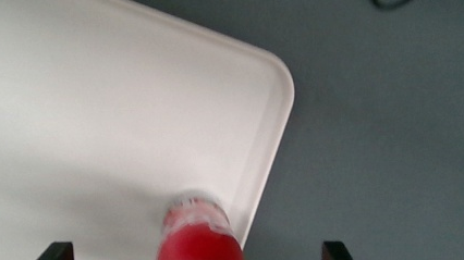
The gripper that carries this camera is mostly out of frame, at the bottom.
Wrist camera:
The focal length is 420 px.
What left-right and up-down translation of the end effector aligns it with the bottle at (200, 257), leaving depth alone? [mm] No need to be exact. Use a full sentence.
Before approaching the bottle at (200, 257), the arm must first move 0 mm right and 29 mm down.
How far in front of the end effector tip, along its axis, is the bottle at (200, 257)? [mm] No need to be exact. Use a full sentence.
The forward offset of the bottle at (200, 257) from the gripper's fingertips along the gripper's pointing direction is 49 mm.
